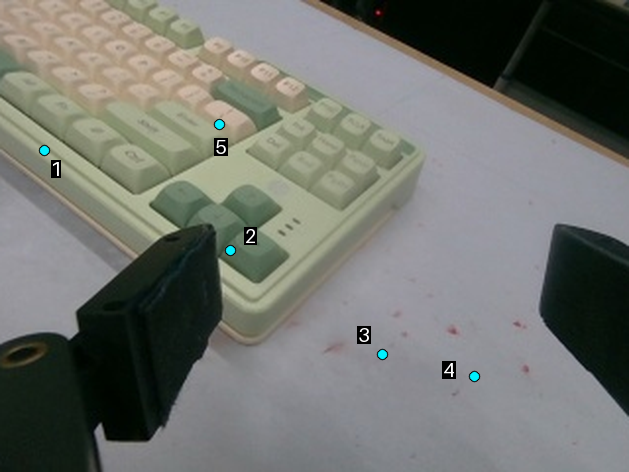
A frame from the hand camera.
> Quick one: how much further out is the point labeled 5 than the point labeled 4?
Estimated 3.9 centimeters.
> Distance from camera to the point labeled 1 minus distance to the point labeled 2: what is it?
2.6 centimeters more distance.
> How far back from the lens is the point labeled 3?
About 17.6 centimeters.
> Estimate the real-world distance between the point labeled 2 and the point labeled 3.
Just about 7.5 centimeters.
